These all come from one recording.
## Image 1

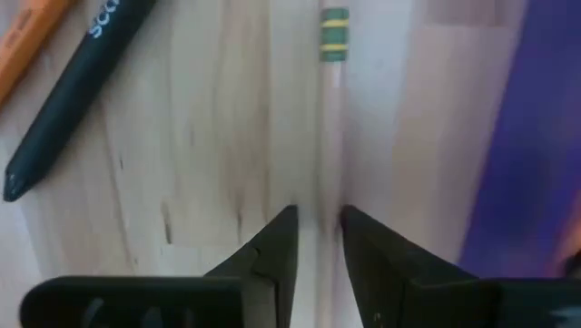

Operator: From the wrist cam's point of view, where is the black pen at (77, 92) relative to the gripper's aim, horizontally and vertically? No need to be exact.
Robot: Left by 3 inches, up by 2 inches
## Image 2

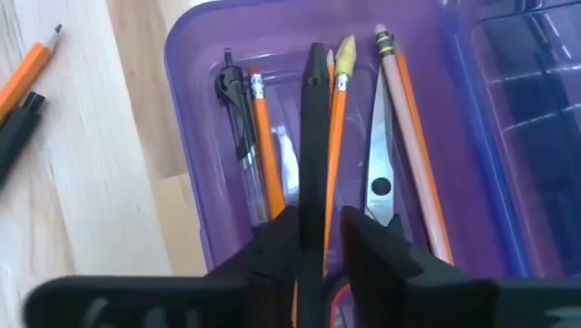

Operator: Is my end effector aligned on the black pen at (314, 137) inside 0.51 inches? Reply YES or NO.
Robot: NO
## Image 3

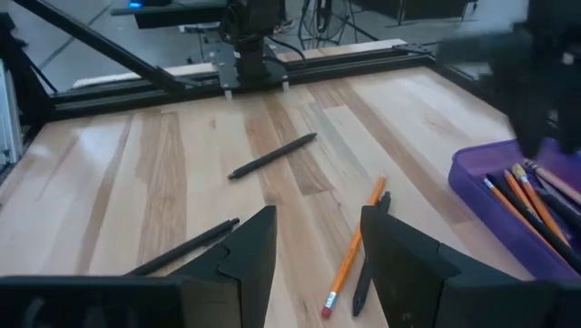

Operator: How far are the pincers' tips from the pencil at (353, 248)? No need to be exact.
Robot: Around 7 inches
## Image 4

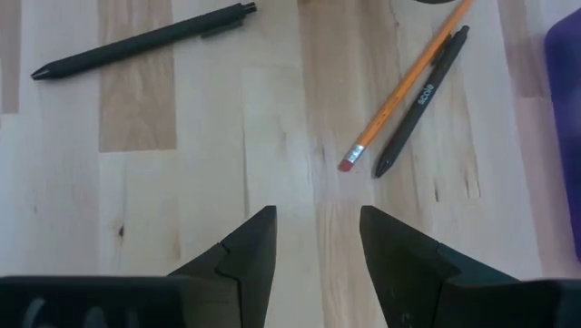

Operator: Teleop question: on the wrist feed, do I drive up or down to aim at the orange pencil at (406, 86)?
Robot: Up
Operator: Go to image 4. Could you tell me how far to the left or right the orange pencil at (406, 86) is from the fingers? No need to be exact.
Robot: Right by 3 inches
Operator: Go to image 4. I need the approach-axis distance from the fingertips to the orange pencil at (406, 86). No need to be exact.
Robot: Around 5 inches
